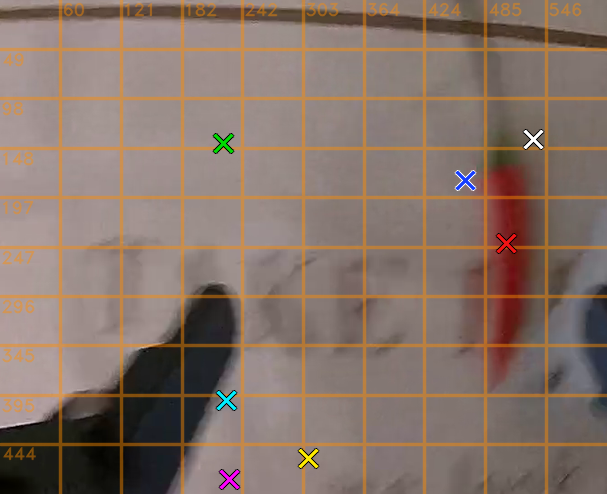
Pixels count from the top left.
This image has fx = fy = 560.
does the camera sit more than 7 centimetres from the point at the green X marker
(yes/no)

yes

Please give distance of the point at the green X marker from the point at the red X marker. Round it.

9 centimetres

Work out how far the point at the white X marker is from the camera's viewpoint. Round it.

15 centimetres

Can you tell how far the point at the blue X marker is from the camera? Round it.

15 centimetres

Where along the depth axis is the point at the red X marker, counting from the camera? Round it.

15 centimetres

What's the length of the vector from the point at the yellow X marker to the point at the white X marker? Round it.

12 centimetres

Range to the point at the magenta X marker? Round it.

16 centimetres

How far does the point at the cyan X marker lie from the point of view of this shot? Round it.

16 centimetres

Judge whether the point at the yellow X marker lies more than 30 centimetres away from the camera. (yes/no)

no

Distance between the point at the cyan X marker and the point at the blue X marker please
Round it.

10 centimetres

